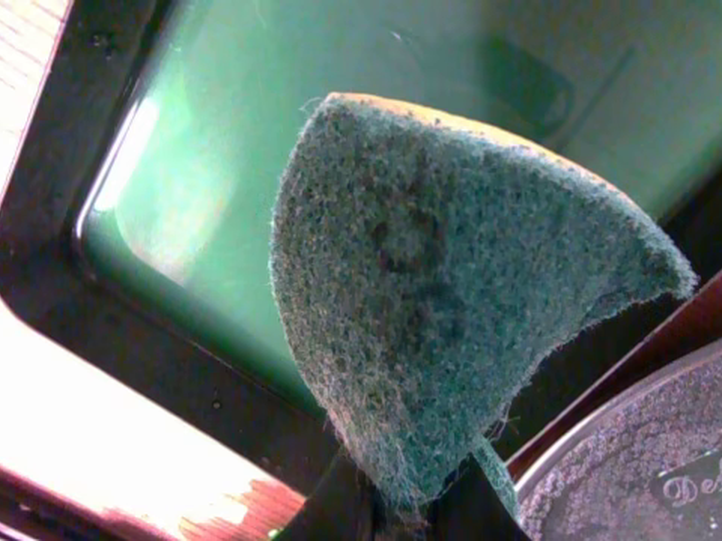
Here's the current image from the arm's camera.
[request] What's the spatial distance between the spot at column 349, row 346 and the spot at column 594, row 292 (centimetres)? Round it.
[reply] 4
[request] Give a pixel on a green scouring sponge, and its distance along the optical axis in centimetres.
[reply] column 445, row 286, 7 centimetres
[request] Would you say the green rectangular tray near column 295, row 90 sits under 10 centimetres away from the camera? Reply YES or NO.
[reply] NO
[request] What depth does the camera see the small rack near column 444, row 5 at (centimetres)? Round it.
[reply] not in frame
